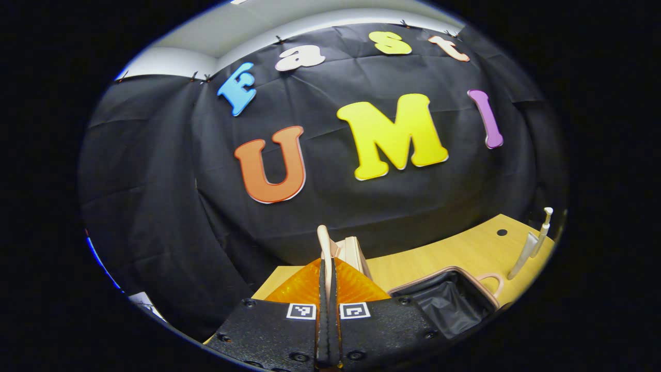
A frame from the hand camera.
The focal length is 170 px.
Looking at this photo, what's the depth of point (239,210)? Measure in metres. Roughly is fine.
0.59
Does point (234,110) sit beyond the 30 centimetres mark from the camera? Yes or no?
Yes
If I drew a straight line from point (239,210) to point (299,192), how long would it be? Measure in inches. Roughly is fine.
11
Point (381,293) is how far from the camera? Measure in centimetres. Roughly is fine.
8
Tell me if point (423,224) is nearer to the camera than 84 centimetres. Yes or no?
Yes
